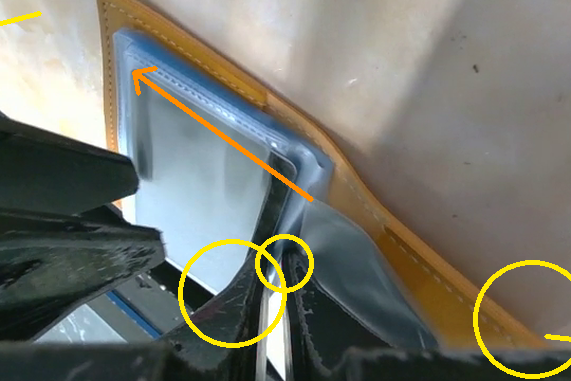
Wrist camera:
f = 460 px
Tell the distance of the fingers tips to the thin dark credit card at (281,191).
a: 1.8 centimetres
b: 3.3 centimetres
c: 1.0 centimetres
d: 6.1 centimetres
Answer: b: 3.3 centimetres
